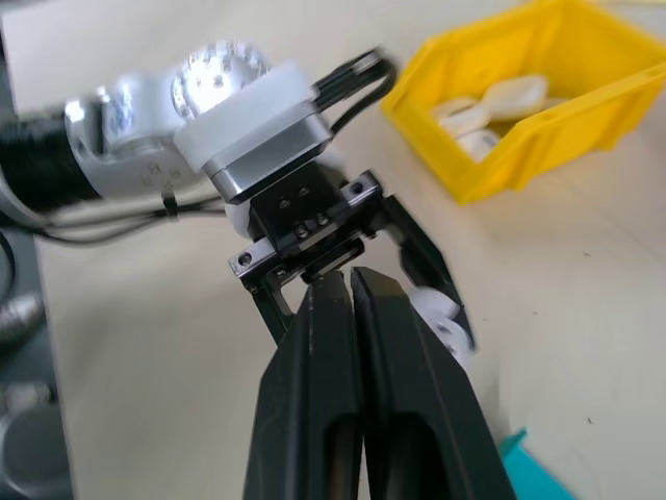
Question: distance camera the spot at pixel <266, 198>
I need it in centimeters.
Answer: 18 cm.

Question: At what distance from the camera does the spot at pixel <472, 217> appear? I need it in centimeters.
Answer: 32 cm or so.

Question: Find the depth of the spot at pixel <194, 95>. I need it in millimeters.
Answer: Around 172 mm.

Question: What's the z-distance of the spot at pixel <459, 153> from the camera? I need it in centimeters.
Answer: Somewhere near 30 cm.

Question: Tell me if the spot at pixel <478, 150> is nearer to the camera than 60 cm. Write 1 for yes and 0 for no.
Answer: 1

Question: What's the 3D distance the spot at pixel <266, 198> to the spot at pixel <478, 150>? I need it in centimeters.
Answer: The distance is about 21 cm.

